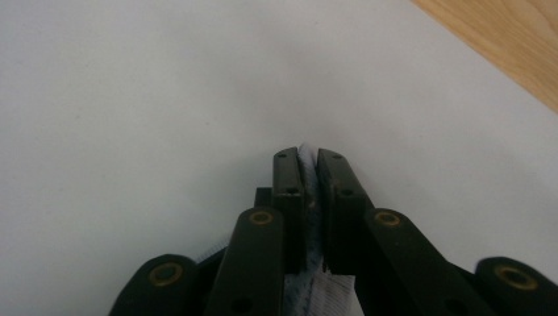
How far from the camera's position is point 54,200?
0.10m

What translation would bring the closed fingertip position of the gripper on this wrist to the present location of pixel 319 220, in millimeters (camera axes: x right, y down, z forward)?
(3, 12, -28)

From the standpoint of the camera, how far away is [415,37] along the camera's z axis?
13.9 centimetres

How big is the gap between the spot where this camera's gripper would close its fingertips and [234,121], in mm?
35

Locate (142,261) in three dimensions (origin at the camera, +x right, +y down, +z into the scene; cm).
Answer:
(-4.9, 3.7, 10.2)

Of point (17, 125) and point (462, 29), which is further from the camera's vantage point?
point (462, 29)

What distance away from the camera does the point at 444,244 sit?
11.4 cm

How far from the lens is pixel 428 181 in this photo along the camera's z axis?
4.74 inches

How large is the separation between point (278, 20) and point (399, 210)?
3.96 inches

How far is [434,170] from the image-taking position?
0.400 ft

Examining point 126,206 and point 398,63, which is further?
point 398,63

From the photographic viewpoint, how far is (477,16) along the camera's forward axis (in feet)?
0.56

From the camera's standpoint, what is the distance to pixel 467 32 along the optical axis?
0.550 feet

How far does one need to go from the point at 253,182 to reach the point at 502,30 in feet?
0.58

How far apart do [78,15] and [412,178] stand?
0.529 ft

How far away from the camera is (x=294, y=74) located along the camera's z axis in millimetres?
127

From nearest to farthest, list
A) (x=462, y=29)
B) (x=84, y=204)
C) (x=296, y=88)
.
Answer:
1. (x=84, y=204)
2. (x=296, y=88)
3. (x=462, y=29)

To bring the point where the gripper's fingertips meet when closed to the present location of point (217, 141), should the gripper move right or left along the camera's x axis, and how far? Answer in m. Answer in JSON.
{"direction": "left", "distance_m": 0.033}

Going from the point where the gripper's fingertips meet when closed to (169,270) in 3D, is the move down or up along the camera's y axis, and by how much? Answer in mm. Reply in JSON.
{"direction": "down", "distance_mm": 17}

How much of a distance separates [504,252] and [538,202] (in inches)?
1.15

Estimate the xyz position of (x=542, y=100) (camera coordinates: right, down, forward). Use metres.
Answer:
(0.149, -0.032, 0.160)

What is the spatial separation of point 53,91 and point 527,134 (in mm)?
207

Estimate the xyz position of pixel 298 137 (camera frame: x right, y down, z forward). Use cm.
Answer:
(0.8, -0.8, 12.0)

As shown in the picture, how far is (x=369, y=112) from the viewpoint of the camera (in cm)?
12.6

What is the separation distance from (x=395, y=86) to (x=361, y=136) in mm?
31

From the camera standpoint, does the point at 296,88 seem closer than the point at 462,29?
Yes

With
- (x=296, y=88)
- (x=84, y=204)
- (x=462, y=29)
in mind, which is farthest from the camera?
(x=462, y=29)
